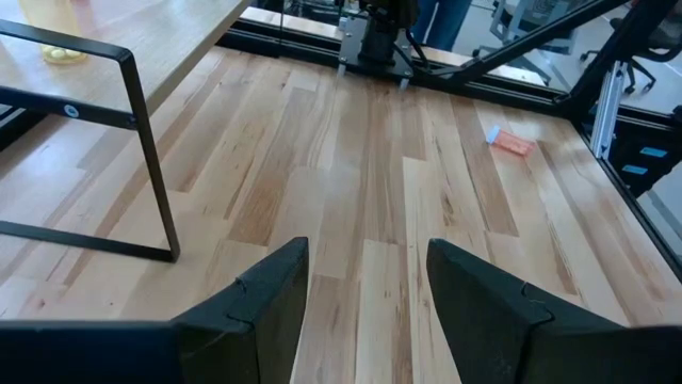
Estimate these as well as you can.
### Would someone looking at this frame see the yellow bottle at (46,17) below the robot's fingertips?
No

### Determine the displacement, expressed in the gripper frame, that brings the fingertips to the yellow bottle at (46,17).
Left 18.4 cm, then up 8.4 cm, then forward 12.6 cm

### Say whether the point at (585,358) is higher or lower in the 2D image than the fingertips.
Lower

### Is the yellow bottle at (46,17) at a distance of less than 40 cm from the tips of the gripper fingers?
Yes

